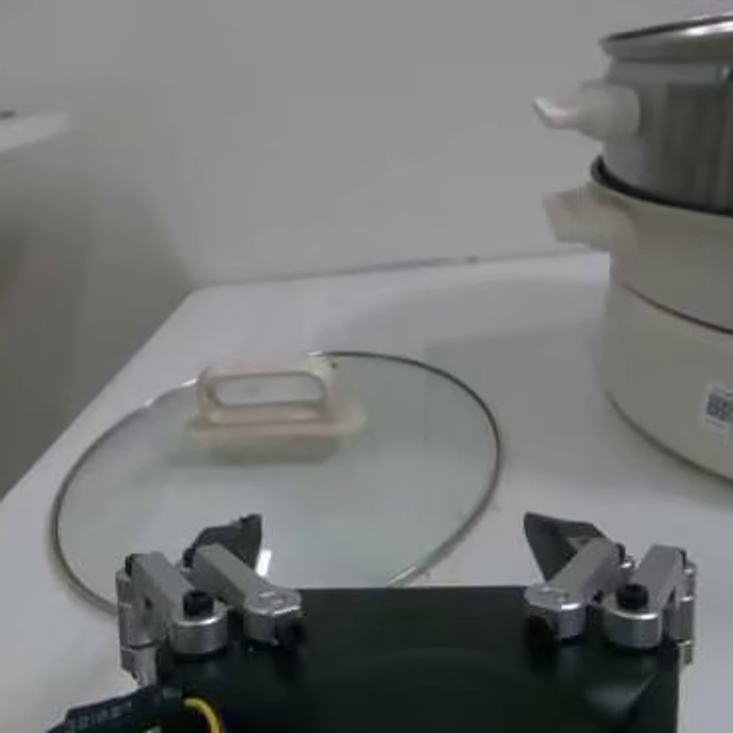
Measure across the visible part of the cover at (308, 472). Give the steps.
True span ≈ 28.6 cm
Edge pixels: (54, 498), (500, 454)
Span in the image = √((500 − 54)² + (498 − 454)²) = 448 px
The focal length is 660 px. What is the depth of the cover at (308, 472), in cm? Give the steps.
Depth = focal length × true span / span in the image = 660 × 28.6 / 448 = 42.1 cm
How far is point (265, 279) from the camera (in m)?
0.760
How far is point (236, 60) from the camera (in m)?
0.658
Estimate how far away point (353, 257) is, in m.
0.741
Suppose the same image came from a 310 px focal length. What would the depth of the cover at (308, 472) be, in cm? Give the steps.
Depth = focal length × true span / span in the image = 310 × 28.6 / 448 = 19.8 cm
